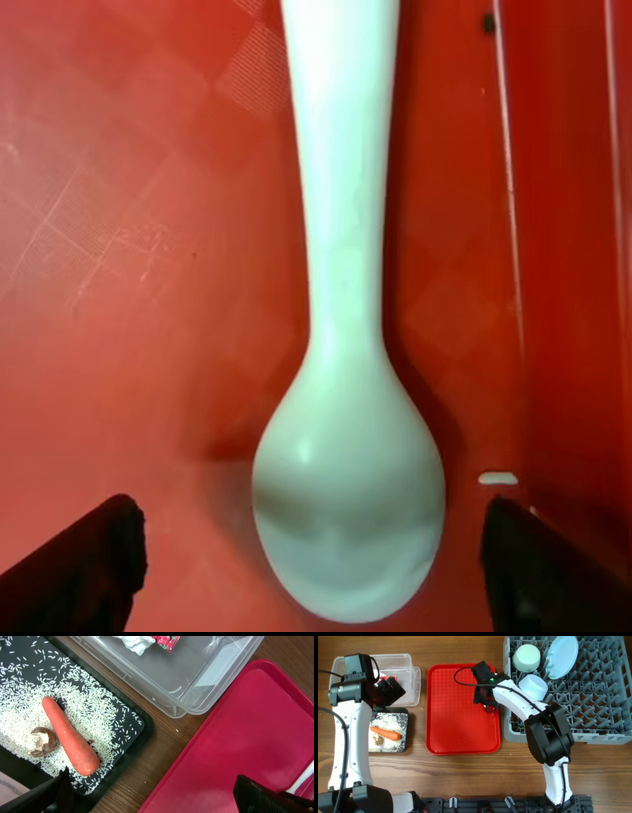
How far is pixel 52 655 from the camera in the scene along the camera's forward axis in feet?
0.824

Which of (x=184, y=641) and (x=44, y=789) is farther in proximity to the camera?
(x=184, y=641)

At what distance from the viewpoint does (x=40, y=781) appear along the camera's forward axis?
0.870ft

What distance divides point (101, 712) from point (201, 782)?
0.719 feet

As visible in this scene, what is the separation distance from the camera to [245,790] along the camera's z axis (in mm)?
85

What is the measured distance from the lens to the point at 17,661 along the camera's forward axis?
0.800 ft

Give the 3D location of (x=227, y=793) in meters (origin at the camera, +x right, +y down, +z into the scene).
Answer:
(0.137, 0.135, 0.333)

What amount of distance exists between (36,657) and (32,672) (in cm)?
2.3

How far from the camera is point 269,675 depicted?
0.323 meters

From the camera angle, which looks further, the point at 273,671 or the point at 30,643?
the point at 273,671

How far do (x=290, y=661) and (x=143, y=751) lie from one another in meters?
0.332

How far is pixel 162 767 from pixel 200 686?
0.505 ft

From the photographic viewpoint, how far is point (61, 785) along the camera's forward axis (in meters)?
0.085

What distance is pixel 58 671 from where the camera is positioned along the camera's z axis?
255 millimetres

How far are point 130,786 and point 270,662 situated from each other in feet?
1.091

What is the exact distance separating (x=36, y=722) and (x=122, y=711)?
0.133 metres

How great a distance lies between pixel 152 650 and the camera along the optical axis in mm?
278

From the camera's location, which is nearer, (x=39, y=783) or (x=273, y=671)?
(x=39, y=783)

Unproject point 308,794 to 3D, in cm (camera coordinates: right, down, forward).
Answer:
(32.2, 14.8, 36.6)

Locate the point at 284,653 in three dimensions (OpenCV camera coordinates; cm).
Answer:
(24.5, -13.6, 32.7)

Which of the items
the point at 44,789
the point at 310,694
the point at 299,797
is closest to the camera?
the point at 44,789

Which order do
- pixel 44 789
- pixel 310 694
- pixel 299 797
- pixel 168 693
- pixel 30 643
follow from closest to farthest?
1. pixel 44 789
2. pixel 168 693
3. pixel 30 643
4. pixel 299 797
5. pixel 310 694

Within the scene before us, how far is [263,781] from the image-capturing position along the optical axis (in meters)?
0.345
